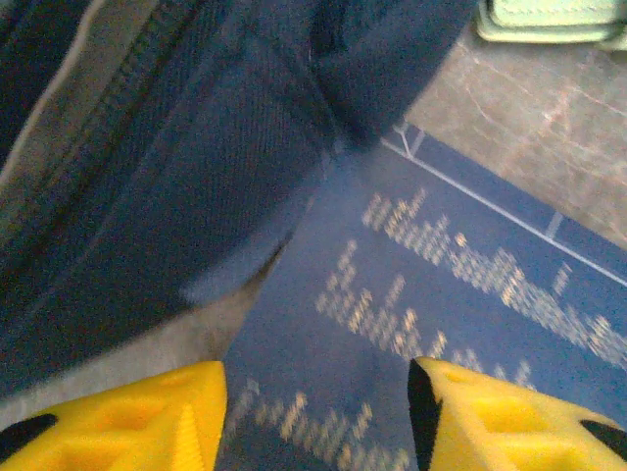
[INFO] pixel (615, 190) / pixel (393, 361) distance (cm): 10
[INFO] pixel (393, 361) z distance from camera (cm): 11
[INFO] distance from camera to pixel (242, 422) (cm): 10
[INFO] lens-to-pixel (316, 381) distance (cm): 11
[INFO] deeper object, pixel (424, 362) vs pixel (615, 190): pixel (615, 190)
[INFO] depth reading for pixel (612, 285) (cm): 11
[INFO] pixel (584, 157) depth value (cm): 13
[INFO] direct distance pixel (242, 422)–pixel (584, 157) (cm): 14
